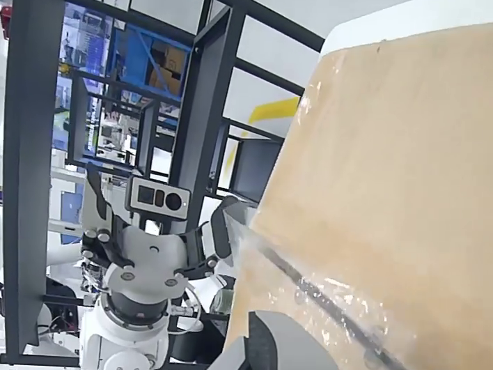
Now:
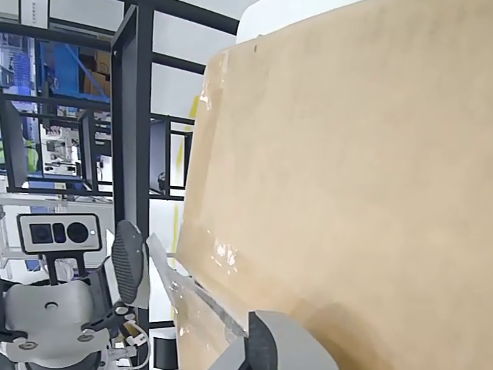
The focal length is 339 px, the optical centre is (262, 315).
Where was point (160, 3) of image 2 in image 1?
[253, 9]
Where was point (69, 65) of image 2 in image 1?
[140, 57]
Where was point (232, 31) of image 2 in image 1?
[316, 47]
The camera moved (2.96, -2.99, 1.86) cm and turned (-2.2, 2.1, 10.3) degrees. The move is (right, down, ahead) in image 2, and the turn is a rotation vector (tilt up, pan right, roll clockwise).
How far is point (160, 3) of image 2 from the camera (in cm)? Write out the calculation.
Same point in image 1: (253, 9)
Lens distortion: too large to triangulate
Depth by eye ≈ 54.9 cm
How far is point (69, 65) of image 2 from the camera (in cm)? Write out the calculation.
Same point in image 1: (140, 57)
Lens distortion: too large to triangulate
Depth by eye ≈ 284.6 cm
